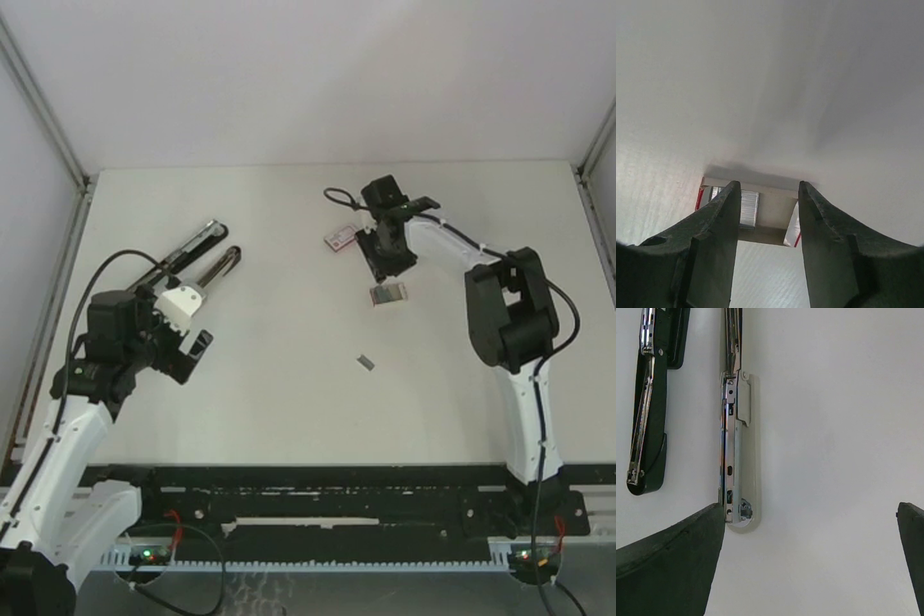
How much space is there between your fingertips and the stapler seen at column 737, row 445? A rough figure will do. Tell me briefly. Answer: About 145mm from the stapler seen at column 737, row 445.
